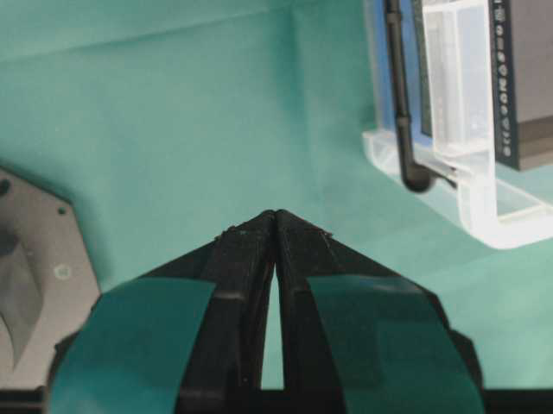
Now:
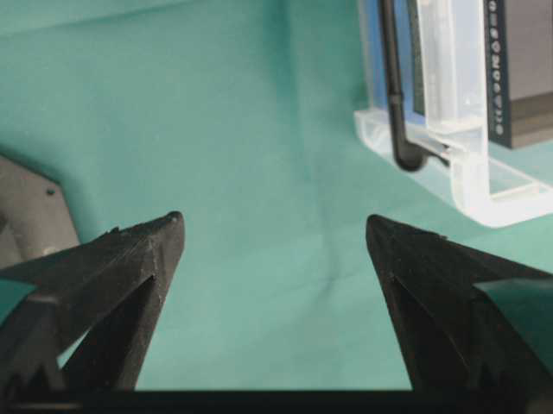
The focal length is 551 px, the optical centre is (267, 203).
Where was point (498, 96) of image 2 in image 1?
[506, 118]
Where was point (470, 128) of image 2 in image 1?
[477, 152]
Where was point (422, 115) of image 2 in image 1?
[429, 136]
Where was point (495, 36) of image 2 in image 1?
[502, 60]
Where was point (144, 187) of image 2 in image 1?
[154, 206]
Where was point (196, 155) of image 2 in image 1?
[205, 175]
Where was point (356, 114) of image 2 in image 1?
[364, 134]
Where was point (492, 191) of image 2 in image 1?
[499, 213]
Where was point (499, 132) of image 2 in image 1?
[507, 154]
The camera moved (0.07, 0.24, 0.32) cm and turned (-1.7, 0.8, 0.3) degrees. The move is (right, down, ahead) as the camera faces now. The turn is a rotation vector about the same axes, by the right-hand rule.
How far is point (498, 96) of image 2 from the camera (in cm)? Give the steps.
In image 1: (506, 118)
Lens distortion: small
Corrected for the turn = (506, 118) rotated by (1.7, -0.8, -0.3) degrees = (498, 101)
Disparity in y = 101 - 96 = 5 px, too small to triangulate
Depth by eye ~ 33.2 cm
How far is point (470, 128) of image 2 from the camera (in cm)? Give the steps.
In image 1: (477, 152)
Lens distortion: small
Corrected for the turn = (477, 152) rotated by (1.7, -0.8, -0.3) degrees = (469, 135)
Disparity in y = 135 - 128 = 7 px, too small to triangulate
Depth by eye ~ 27.0 cm
